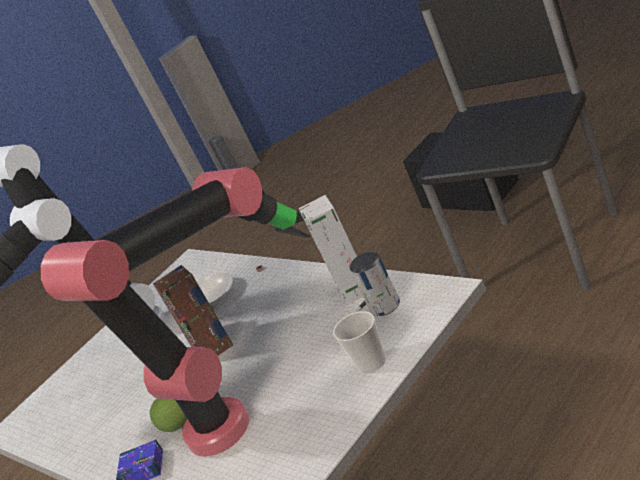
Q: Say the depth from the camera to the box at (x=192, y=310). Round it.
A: Approximately 7 feet.
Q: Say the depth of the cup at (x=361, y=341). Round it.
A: Approximately 6 feet.
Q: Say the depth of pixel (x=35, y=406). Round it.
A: Approximately 7 feet.
